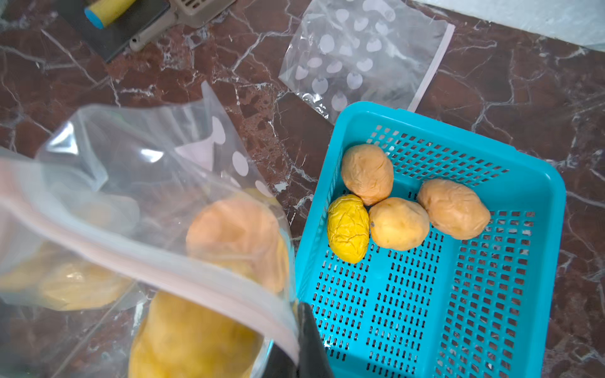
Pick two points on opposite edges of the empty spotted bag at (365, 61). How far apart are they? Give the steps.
Real size: about 23.2 cm
Edges: (297, 29), (426, 89)
Size in the image = sqrt((426 - 297)^2 + (89 - 29)^2) = 142 px
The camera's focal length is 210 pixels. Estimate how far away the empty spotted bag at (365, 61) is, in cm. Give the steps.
Distance from the camera = focal length * real size / size in the image = 210 * 23.2 / 142 = 34.3 cm
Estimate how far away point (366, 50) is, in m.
0.35
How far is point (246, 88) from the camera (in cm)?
35.6
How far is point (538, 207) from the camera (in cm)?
24.1
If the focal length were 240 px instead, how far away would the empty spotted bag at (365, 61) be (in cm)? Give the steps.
Distance from the camera = focal length * real size / size in the image = 240 * 23.2 / 142 = 39.2 cm
